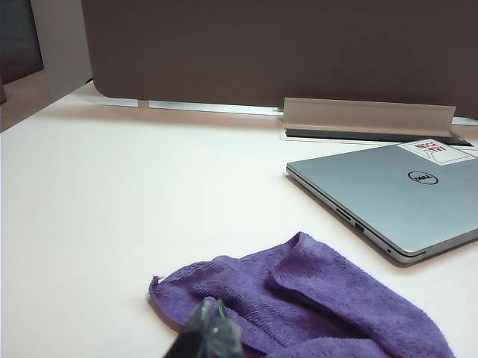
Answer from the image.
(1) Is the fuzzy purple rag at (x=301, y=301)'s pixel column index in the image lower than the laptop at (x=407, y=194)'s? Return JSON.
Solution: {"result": "yes"}
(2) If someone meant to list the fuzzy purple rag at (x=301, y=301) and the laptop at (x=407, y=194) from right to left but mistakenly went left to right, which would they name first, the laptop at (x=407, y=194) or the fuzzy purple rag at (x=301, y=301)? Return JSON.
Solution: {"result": "the fuzzy purple rag"}
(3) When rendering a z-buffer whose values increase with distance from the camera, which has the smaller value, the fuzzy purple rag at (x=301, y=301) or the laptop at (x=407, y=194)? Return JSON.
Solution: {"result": "the fuzzy purple rag"}
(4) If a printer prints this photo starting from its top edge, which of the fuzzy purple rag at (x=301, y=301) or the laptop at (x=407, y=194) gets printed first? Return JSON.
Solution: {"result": "the laptop"}
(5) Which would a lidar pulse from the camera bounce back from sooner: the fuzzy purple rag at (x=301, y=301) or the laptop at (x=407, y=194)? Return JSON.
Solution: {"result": "the fuzzy purple rag"}
